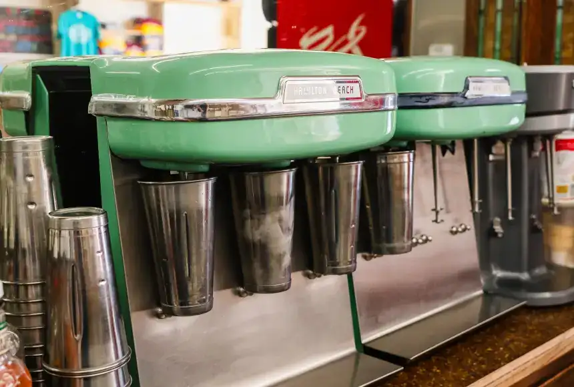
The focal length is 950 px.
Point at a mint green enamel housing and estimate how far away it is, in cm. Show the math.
Pixel: (239, 85)
Endpoints: (93, 90), (394, 111)
Span in pixels = √((394 - 93)² + (111 - 90)²) = 302 px
Physical span ≈ 31.7 cm
Depth = focal length × physical span / span in pixels = 950 × 31.7 / 302 = 99.7 cm
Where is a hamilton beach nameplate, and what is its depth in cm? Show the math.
Pixel: (322, 89)
Endpoints: (282, 90), (362, 89)
Span in pixels = √((362 - 282)² + (90 - 89)²) = 80 px
Physical span ≈ 8.6 cm
Depth = focal length × physical span / span in pixels = 950 × 8.6 / 80 = 102.1 cm
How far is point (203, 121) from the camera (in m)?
0.968
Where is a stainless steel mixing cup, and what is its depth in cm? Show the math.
Pixel: (83, 297)
Endpoints: (77, 207), (87, 375)
Span in pixels = √((87 - 77)² + (375 - 207)²) = 168 px
Physical span ≈ 17.2 cm
Depth = focal length × physical span / span in pixels = 950 × 17.2 / 168 = 97.3 cm
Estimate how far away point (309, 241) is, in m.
1.281
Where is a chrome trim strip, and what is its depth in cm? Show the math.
Pixel: (240, 106)
Endpoints: (88, 111), (395, 98)
Span in pixels = √((395 - 88)² + (111 - 98)²) = 307 px
Physical span ≈ 32.1 cm
Depth = focal length × physical span / span in pixels = 950 × 32.1 / 307 = 99.3 cm
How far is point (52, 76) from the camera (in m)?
1.174
